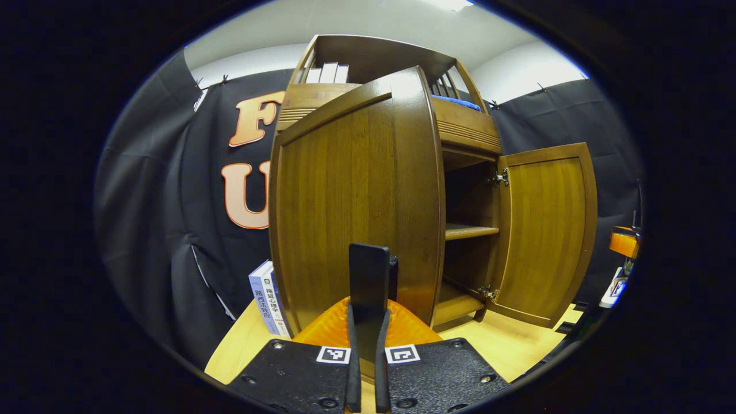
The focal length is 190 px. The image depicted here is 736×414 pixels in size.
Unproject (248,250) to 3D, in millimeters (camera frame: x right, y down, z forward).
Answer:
(-541, 210, 692)

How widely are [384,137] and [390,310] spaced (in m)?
0.160

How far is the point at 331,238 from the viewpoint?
0.664ft

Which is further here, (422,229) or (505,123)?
(505,123)

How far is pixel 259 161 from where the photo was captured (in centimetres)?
64.6

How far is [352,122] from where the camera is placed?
7.10 inches

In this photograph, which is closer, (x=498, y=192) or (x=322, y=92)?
(x=322, y=92)

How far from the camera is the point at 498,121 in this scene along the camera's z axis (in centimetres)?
86.9

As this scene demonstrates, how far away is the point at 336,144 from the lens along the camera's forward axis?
198mm

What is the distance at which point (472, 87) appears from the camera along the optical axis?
400 mm

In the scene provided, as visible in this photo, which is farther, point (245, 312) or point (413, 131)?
point (245, 312)

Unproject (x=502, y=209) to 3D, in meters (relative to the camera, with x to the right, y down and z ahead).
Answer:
(0.350, -0.004, 0.384)

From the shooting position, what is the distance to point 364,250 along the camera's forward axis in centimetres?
10.9

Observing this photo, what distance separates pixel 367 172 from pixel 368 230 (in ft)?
0.203

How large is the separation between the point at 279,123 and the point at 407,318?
37.0 cm

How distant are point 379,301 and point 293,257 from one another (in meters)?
0.204

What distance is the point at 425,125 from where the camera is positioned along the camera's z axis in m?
0.122

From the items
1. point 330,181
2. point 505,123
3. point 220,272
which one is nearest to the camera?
point 330,181

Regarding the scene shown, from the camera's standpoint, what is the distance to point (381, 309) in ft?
0.320

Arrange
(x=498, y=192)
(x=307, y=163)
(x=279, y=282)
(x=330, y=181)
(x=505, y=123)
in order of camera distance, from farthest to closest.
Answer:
(x=505, y=123) → (x=498, y=192) → (x=279, y=282) → (x=307, y=163) → (x=330, y=181)

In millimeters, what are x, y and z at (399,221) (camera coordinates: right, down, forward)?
(25, 10, 143)

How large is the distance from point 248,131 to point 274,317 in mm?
817

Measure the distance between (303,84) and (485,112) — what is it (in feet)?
1.636
